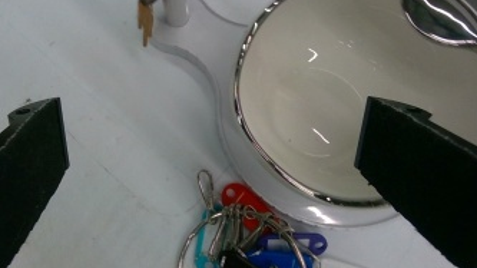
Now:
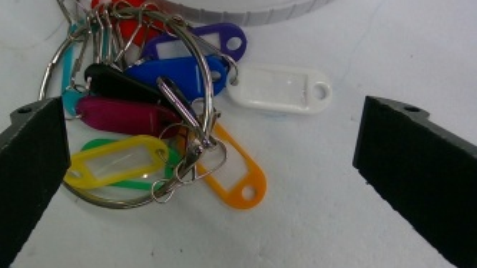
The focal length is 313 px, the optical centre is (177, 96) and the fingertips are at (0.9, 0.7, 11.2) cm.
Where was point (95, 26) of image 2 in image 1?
[227, 217]
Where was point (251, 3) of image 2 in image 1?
[334, 223]
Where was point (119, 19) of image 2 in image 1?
[245, 217]
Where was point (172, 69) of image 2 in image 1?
[277, 260]
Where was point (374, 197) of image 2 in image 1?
out of view
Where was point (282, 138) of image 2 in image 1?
out of view
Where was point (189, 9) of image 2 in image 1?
[293, 219]
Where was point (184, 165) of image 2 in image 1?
out of view
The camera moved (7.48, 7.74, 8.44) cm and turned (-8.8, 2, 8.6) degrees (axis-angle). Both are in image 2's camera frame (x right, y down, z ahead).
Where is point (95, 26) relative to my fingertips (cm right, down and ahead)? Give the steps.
Same point in image 1: (227, 217)
Lens distortion: small
With the camera's turn undone = (227, 217) rotated by (8.8, -2, -8.6) degrees = (227, 157)
Disparity in x = 227 − 95 = 132 px
Pixels from centre = 227 − 177 = 50 px
Depth = (focal length × move right − pixels from centre × move ahead) / disparity = (313 × 7.48 − 50 × 8.44) / 132 = (2341.24 − 422) / 132 = 1919.24 / 132 = 14.5 cm
Right of the camera = (x − centre x) × depth / focal length = (95 − 177) × 14.5 / 313 = -3.8 cm
Down from the camera = (y − centre y) × depth / focal length = (26 − 96) × 14.5 / 313 = -3.2 cm
From the fingertips = (right, down, depth) − fingertips = (-3.8, -3.2, 14.5) − (0.9, 0.7, 11.2) = (-4.7, -3.9, 3.3) cm
If I closed now, would that point be between the fingertips? no
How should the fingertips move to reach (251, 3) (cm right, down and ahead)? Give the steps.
Same point in image 1: (334, 223)
Lens distortion: small
With the camera's turn undone = (334, 223) rotated by (8.8, -2, -8.6) degrees = (327, 146)
Disparity in y = 146 − 3 = 143 px
Pixels from centre = 146 − 96 = 50 px
Depth = (focal length × move down − pixels from centre × move ahead) / disparity = (313 × 7.74 − 50 × 8.44) / 143 = (2422.62 − 422) / 143 = 2000.62 / 143 = 14.0 cm
Right of the camera = (x − centre x) × depth / focal length = (251 − 177) × 14.0 / 313 = 3.3 cm
Down from the camera = (y − centre y) × depth / focal length = (3 − 96) × 14.0 / 313 = -4.2 cm
From the fingertips = (right, down, depth) − fingertips = (3.3, -4.2, 14.0) − (0.9, 0.7, 11.2) = (2.4, -4.9, 2.8) cm
If I closed now, would that point be between the fingertips? no
